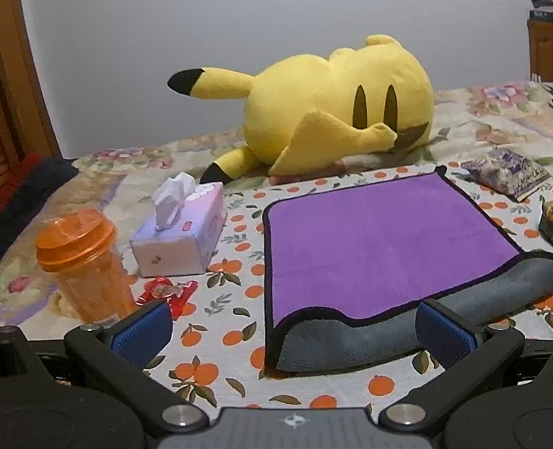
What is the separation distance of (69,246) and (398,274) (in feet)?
1.073

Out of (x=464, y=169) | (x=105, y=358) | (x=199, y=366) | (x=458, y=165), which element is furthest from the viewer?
(x=458, y=165)

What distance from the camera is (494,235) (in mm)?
412

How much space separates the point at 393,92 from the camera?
0.663 metres

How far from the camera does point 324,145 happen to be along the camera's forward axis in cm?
64.1

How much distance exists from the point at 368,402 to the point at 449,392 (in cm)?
22.9

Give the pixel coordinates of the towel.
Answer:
[374,245]

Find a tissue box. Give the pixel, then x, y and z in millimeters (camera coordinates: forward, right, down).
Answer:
(180, 230), at (452, -117, 7)

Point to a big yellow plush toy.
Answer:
(333, 107)

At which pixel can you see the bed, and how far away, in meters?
(522, 127), 0.770 meters

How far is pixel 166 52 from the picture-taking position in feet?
5.313

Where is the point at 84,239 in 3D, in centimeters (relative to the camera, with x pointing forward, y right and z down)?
(30.2, -16.8, 1.4)

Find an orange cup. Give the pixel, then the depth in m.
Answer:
(81, 265), 0.296 m

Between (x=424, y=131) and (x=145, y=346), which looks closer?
(x=145, y=346)

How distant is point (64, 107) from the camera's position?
1.717 meters

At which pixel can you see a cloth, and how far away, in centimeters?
(237, 270), 46.0 centimeters

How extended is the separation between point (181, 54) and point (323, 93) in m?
1.228

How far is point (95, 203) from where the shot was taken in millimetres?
728

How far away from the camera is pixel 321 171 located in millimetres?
709

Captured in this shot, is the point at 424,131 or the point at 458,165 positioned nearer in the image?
the point at 458,165

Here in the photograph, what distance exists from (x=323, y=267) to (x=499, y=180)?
1.027 feet

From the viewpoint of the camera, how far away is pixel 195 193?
0.544 metres

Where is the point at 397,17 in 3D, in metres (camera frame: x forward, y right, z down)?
(1.542, 0.564, -0.986)
